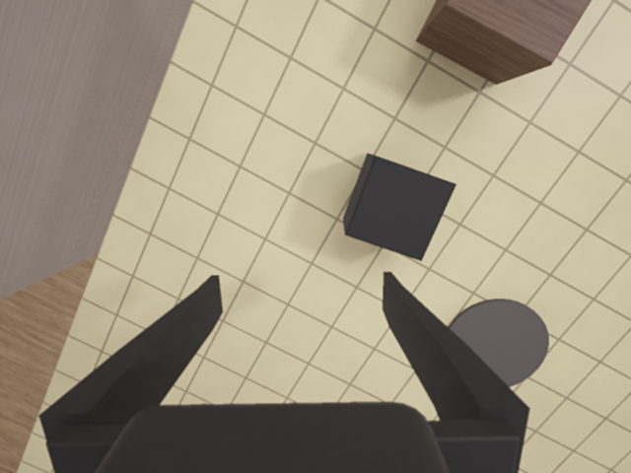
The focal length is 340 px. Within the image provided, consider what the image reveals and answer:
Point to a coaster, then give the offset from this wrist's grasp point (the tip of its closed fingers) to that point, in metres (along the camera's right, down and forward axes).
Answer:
(504, 337), offset (0.164, 0.054, 0.101)

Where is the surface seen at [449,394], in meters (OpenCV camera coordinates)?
(0.041, 0.048, 0.104)

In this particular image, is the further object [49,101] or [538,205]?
[49,101]

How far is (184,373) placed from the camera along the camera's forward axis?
31.3cm

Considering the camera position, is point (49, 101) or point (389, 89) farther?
point (49, 101)

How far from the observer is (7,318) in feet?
3.696

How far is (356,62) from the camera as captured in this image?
23.7 centimetres

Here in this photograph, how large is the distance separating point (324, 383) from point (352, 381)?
25 mm

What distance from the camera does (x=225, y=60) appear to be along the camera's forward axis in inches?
9.48

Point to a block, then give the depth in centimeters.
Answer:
(396, 207), 20.9 centimeters

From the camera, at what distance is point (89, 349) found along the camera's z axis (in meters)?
0.312

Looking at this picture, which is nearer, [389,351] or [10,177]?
[389,351]

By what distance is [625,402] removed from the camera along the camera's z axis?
0.975 ft

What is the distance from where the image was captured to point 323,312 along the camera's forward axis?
0.289 meters

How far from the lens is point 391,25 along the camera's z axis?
0.230m

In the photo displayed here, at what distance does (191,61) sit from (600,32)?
0.909 feet

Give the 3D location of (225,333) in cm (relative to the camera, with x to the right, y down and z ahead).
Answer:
(-8.0, 8.6, 30.0)

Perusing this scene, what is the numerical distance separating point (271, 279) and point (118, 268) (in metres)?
0.131

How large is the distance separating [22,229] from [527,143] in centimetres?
83.8
